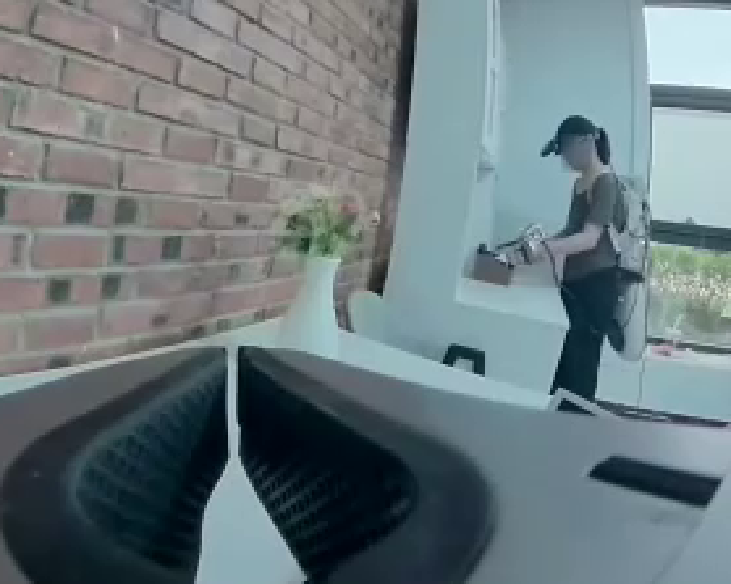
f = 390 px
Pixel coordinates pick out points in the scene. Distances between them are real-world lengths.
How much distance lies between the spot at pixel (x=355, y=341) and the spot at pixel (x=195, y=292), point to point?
37.4 centimeters
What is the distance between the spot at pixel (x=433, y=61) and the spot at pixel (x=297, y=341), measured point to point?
115.9 centimeters
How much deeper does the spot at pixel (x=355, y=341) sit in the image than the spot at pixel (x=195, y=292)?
21.7 centimeters
